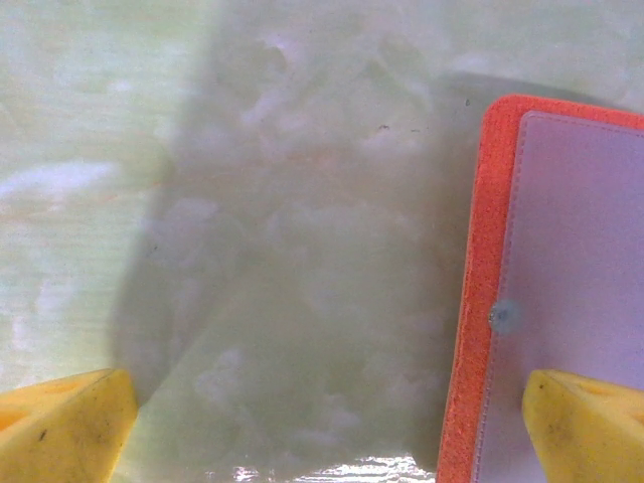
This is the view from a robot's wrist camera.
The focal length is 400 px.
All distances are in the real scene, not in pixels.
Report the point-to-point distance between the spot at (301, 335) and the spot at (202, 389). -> Approx. 2.8 cm
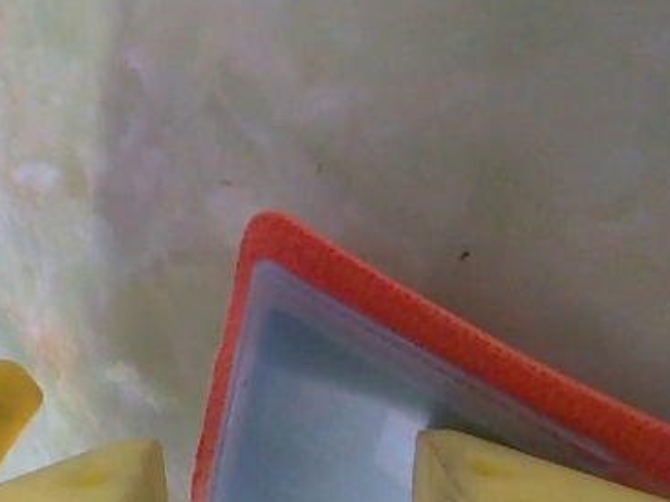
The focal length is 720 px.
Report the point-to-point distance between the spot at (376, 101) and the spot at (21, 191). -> Approx. 13.4 cm
